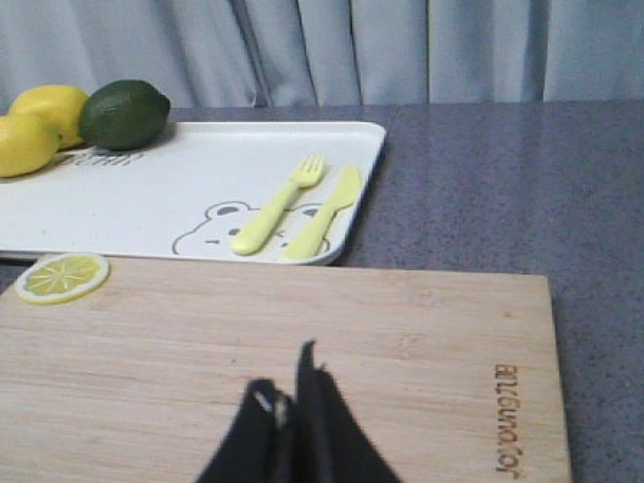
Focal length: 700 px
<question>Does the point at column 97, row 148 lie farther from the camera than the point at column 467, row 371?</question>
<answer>yes</answer>
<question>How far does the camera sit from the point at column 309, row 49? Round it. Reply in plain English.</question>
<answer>The distance between the lens and the point at column 309, row 49 is 0.72m.</answer>
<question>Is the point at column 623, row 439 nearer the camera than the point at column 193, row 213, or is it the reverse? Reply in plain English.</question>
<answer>In the depth comparison of the point at column 623, row 439 and the point at column 193, row 213, the closer one is the point at column 623, row 439.</answer>
